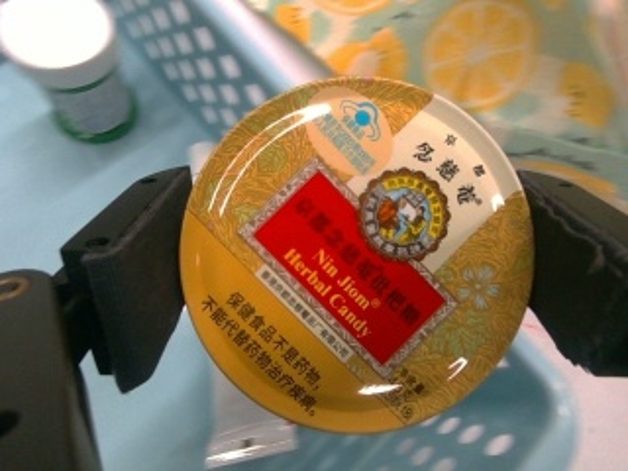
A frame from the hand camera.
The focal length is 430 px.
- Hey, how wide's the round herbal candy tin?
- Probably around 0.063 metres.
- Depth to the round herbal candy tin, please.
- It's roughly 0.076 metres from the lens.
